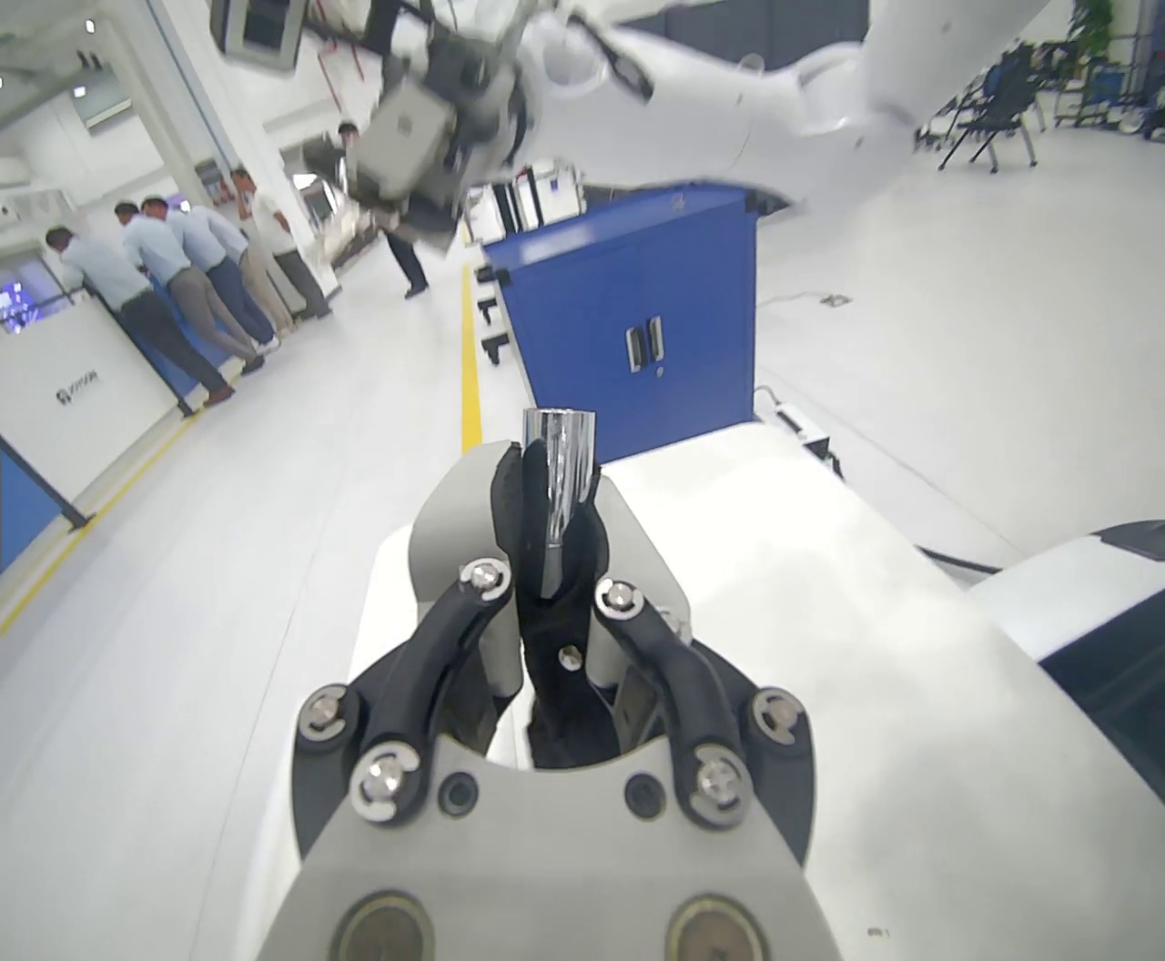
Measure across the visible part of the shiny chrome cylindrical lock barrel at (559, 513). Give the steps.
True size ~ 4.6 cm
Endpoints: (559, 409), (559, 586)
Size in pixels = 586 - 409 = 177 px
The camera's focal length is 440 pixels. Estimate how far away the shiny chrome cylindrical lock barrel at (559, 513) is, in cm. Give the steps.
Depth = focal length * true size / size in pixels = 440 * 4.6 / 177 = 11.4 cm
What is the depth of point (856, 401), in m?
1.630
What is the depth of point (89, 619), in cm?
170.0
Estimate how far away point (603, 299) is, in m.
1.025
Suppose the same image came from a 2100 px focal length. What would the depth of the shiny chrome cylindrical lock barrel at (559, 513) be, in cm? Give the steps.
Depth = focal length * true size / size in pixels = 2100 * 4.6 / 177 = 54.6 cm
